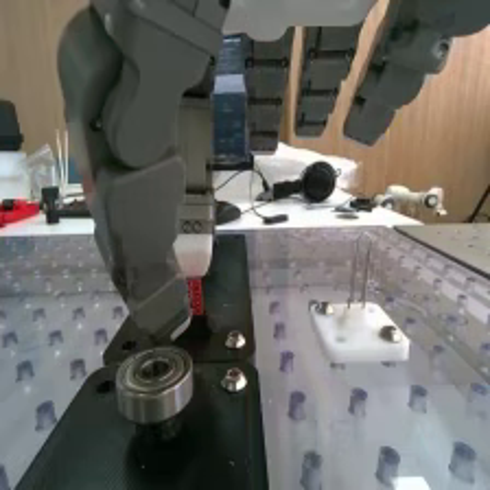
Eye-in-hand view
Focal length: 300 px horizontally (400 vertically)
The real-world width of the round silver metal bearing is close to 0.9 inches.
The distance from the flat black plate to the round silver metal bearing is 0.9 inches.
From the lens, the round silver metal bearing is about 3.5 inches away.
